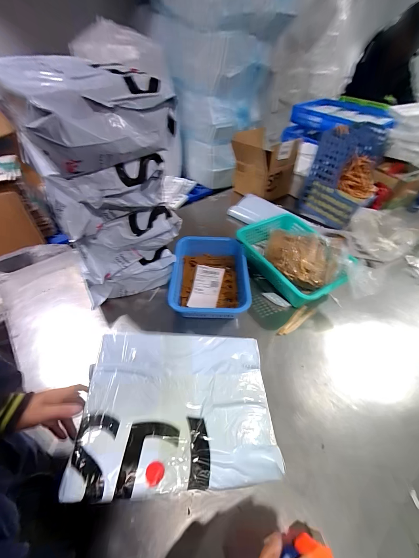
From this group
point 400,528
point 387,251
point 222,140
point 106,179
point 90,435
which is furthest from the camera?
point 222,140

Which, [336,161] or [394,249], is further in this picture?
[336,161]

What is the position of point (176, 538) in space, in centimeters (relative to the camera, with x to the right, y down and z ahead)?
(-5.5, 43.9, 39.4)

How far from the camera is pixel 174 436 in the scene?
0.36 m

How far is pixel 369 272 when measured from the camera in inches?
24.20

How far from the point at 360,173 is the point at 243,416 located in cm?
98.1

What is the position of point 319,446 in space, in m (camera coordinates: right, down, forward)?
(0.230, 0.348, 0.484)

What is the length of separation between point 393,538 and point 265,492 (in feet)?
4.05

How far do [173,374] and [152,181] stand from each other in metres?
0.45

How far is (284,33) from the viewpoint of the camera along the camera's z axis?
4.935 feet

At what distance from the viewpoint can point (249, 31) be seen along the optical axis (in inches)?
57.43

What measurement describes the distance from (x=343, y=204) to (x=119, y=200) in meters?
0.85

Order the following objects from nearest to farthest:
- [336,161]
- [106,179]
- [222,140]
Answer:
[106,179]
[336,161]
[222,140]

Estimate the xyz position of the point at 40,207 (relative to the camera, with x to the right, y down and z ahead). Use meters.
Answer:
(-1.239, -0.526, 1.711)

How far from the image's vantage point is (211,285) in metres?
0.73

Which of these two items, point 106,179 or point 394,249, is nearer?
point 106,179

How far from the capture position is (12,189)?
144.5 centimetres

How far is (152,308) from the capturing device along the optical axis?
2.496 ft

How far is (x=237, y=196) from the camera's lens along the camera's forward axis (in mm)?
1110

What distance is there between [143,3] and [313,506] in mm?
2638

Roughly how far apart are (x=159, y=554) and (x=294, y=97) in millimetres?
3042

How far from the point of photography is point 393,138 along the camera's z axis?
1.06 meters

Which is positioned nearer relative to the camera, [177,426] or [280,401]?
[177,426]
